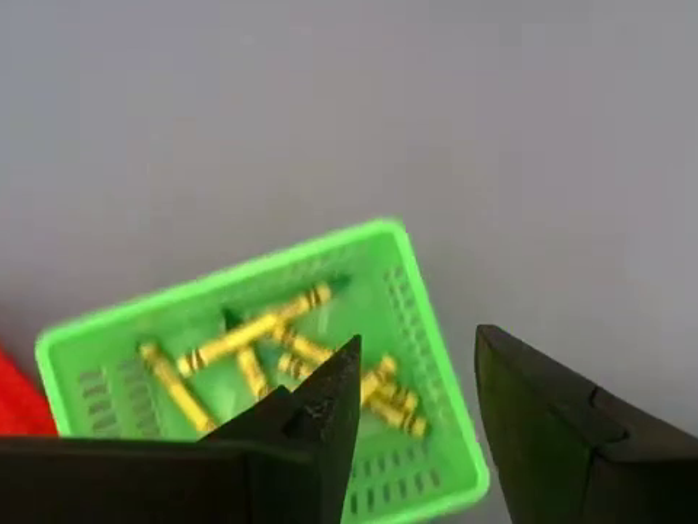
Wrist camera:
Operator: Give the depth of the green tray at (x=259, y=350) relative to the camera.
Robot: 23.2 centimetres
Operator: How far is pixel (x=492, y=278) from me, looking through this camera?
Robot: 23.6 centimetres
Operator: Find the distance between pixel (x=237, y=360) and the green tray at (x=259, y=350).
Robot: 1.2 centimetres
Operator: How far back from the lens is pixel (x=237, y=360)?
Robot: 22.6 centimetres
Operator: Where along the depth axis is pixel (x=537, y=334), counting from the camera?
Robot: 23.4 centimetres
Operator: Is pixel (x=122, y=127) at a shallower depth than pixel (x=394, y=261)? Reply YES or NO.
Robot: NO
